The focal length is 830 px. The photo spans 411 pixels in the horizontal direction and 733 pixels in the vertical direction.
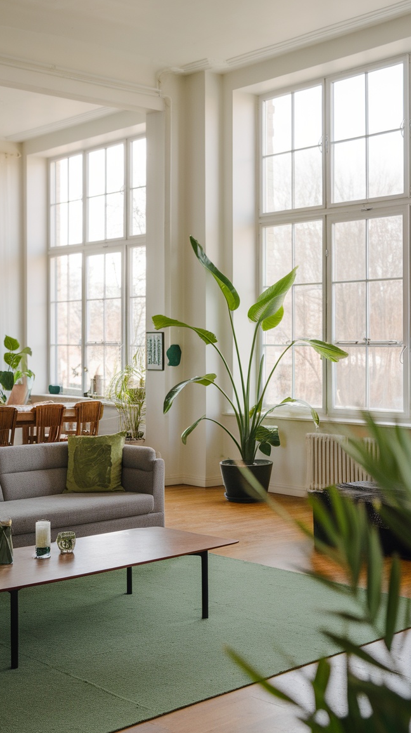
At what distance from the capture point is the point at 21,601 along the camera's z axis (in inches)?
175

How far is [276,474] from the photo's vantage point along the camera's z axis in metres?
7.88

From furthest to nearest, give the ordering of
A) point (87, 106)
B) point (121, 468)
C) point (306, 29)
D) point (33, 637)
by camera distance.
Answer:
point (87, 106), point (306, 29), point (121, 468), point (33, 637)

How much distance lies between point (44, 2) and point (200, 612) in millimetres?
4870

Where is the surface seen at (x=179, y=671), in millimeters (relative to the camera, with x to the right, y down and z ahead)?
(-107, 1236, 3347)

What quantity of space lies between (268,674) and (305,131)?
569 cm

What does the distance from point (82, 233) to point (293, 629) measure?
7.52 metres

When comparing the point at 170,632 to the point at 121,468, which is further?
the point at 121,468

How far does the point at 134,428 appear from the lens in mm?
8881

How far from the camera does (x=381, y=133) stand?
7.10m

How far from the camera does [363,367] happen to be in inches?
285

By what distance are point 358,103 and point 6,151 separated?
534 centimetres

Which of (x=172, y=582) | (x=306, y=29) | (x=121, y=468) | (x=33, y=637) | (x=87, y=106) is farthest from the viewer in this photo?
(x=87, y=106)

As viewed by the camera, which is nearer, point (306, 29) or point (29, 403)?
point (306, 29)

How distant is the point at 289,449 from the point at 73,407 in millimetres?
2129

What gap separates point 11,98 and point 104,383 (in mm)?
3362

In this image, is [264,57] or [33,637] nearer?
[33,637]

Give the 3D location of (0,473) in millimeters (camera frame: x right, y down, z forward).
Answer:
(-1325, 688, 5375)

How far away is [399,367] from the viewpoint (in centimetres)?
697

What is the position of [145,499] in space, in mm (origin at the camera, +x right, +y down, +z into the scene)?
(-395, 877, 5464)

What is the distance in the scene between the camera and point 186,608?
13.8 feet

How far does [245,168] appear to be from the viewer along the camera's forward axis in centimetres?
817

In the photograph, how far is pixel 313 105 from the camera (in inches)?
305
